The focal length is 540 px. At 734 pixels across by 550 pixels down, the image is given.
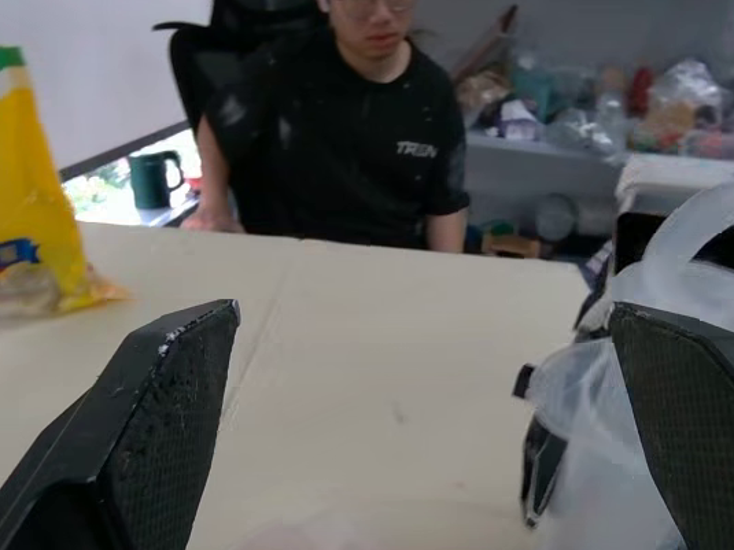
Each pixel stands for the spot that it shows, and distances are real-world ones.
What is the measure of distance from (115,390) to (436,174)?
3.415ft

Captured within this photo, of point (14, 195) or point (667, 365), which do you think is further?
point (14, 195)

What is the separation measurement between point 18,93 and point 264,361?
31.1 centimetres

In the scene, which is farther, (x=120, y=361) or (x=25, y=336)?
(x=25, y=336)

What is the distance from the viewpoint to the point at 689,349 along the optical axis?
77 millimetres

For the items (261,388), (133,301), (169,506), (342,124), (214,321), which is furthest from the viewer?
(342,124)

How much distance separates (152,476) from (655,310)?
0.084 metres

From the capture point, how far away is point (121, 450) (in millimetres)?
60

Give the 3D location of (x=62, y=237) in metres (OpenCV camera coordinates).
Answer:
(-0.294, -0.036, 0.520)

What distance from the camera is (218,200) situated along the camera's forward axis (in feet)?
3.414

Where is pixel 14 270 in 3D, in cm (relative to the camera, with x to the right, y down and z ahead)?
(-32.4, -0.4, 49.4)

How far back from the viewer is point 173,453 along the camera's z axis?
2.82 inches

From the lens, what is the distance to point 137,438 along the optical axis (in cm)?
6.3

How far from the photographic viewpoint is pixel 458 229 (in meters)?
1.158

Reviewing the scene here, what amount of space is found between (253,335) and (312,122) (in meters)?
0.554

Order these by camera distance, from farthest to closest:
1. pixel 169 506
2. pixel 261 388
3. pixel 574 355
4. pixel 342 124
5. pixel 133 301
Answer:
pixel 342 124
pixel 133 301
pixel 261 388
pixel 574 355
pixel 169 506

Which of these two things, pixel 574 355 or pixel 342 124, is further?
pixel 342 124

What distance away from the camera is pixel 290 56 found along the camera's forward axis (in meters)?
0.958

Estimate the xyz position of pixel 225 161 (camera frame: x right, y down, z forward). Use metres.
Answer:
(-0.279, -0.225, 1.069)

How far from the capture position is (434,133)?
102.0 centimetres

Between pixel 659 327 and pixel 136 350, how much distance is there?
79 millimetres

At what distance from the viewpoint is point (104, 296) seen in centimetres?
56.1

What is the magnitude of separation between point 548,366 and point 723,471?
0.210 feet
